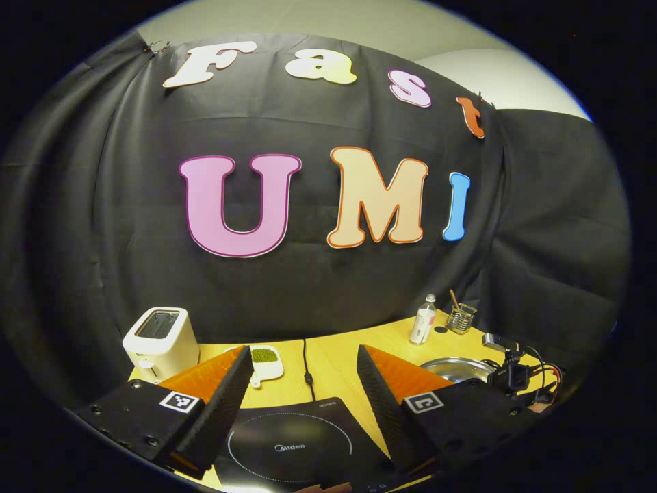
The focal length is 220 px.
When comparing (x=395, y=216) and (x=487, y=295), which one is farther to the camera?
(x=487, y=295)

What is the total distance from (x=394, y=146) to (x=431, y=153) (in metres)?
0.157

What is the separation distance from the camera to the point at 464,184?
0.688 metres

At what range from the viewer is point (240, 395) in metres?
0.092

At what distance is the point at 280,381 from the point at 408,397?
0.456m

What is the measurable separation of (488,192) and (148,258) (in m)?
1.273

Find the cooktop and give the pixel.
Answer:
(292, 445)

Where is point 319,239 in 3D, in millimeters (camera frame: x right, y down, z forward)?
(-22, -19, 557)

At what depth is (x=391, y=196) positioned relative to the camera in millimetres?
581

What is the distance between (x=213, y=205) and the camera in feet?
1.518

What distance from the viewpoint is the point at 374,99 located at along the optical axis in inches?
20.44

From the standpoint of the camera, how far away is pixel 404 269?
685mm

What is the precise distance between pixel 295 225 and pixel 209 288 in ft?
0.972

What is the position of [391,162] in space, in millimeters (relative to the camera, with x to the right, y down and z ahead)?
(184, -271, 568)

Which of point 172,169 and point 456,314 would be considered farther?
point 456,314

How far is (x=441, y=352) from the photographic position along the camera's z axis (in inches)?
20.10

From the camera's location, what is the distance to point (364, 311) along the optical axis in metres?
0.678

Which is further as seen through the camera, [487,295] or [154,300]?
[487,295]
